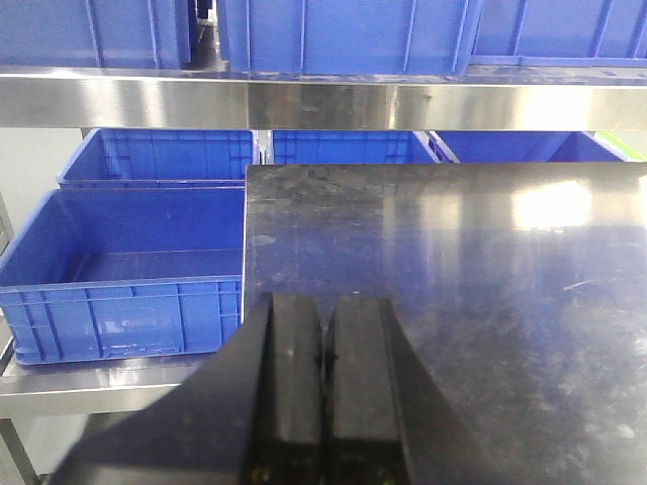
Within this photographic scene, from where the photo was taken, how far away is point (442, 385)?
1.099 ft

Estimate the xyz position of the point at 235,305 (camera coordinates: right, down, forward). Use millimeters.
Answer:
(-124, 137, 799)

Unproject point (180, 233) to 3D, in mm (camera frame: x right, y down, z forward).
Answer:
(-276, 29, 1045)

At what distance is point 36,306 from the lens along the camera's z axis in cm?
73.2

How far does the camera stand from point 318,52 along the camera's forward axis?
0.598m

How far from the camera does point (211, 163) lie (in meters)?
1.393

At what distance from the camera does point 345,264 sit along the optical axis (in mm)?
441

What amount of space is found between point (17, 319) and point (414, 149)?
1.053 metres

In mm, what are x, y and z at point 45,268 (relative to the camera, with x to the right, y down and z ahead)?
(-478, 87, 906)

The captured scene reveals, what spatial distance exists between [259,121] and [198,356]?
437 mm

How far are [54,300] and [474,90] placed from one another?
0.642m

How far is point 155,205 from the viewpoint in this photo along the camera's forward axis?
1.008 metres

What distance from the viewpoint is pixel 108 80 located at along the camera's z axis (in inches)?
21.44

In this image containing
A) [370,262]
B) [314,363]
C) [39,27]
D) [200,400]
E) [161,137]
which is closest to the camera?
[200,400]

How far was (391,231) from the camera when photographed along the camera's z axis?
490 mm

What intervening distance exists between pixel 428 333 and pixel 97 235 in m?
0.836

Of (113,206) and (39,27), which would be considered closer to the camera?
(39,27)

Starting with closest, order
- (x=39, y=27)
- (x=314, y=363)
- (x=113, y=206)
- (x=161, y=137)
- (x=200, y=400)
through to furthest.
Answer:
1. (x=200, y=400)
2. (x=314, y=363)
3. (x=39, y=27)
4. (x=113, y=206)
5. (x=161, y=137)

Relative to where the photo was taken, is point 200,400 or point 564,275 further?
point 564,275

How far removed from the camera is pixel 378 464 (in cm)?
7.3

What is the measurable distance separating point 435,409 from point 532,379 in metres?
0.307

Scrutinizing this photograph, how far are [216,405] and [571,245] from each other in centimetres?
49.5

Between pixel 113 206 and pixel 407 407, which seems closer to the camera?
pixel 407 407
